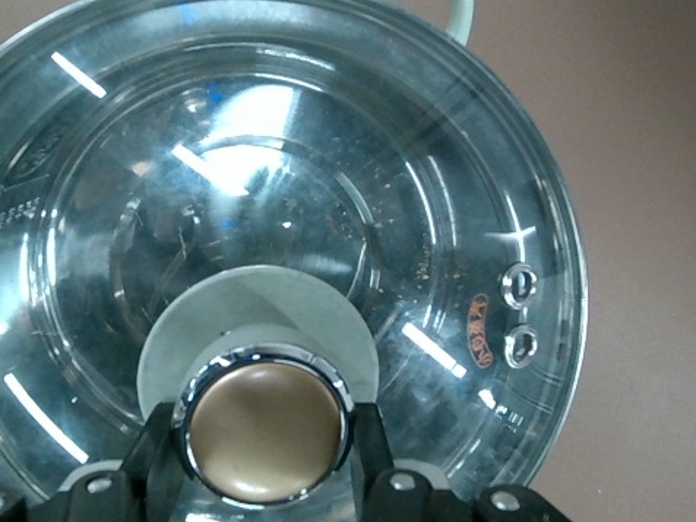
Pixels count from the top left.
The vertical direction in the picture that takes the tan knob to the lid is up.
the way the lid has to move sideways to be horizontally centred in the shot: right.
Along the camera's depth axis, the tan knob relative to the lid is closer.
